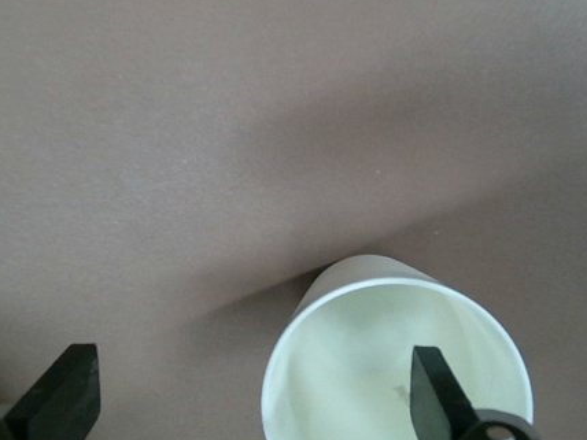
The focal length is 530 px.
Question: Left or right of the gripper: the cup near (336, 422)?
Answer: Right.

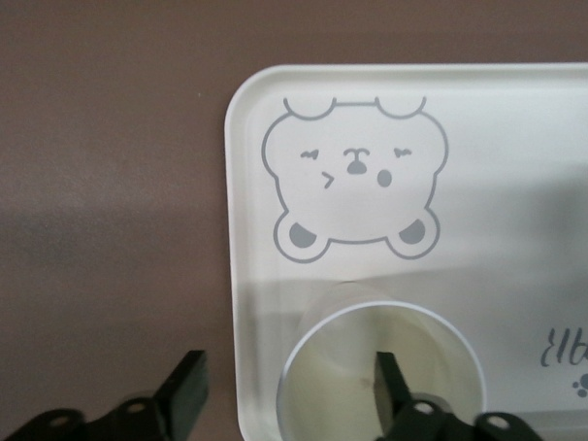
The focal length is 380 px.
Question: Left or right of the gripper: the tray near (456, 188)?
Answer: Right.

